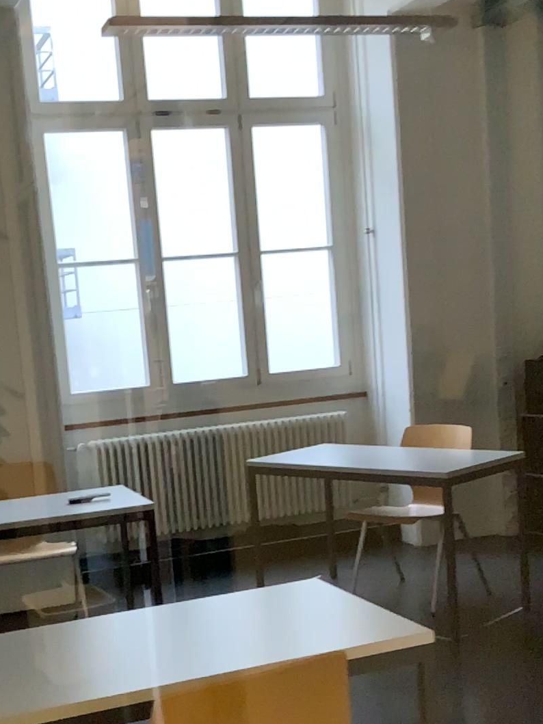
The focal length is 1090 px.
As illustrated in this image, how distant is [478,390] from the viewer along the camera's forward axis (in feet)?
5.87

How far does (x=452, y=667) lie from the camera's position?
1.97 meters

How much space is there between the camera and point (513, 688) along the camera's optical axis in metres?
1.76

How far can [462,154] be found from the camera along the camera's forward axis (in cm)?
174

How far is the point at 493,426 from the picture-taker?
176 centimetres

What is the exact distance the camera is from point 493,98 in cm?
168

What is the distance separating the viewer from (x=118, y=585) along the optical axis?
15.3 ft

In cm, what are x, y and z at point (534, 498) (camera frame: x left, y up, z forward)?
(-40, -21, 167)

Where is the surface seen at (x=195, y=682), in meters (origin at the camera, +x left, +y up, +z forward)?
(0.14, -0.58, 1.92)

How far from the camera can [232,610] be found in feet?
8.62

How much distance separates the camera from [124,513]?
14.4 feet
